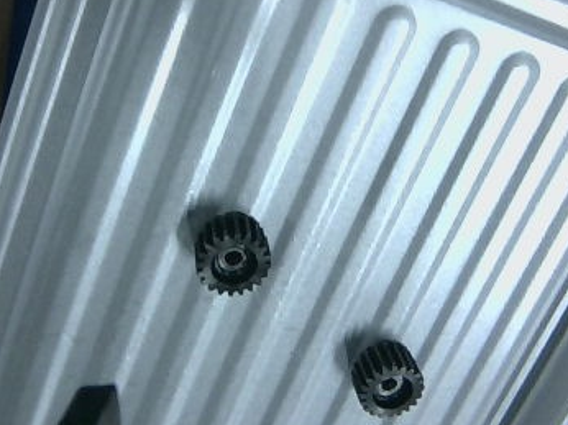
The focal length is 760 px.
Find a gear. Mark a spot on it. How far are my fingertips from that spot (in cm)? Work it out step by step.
Where the fingertips would meet: at (346, 397), depth ≈ 16.0 cm
Gear: at (388, 378), depth ≈ 23.9 cm
Ahead = object depth − fingertip depth = 23.9 − 16.0 = 7.9 cm
Right of the fingertips ≈ 1.9 cm
Down from the fingertips ≈ 2.2 cm
Straight-line distance = √(ahead² + right² + down²) = √(7.9² + 1.9² + 2.2²) = 8.4 cm
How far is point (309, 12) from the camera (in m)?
0.204
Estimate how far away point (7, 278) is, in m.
0.220
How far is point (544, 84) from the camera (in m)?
0.221
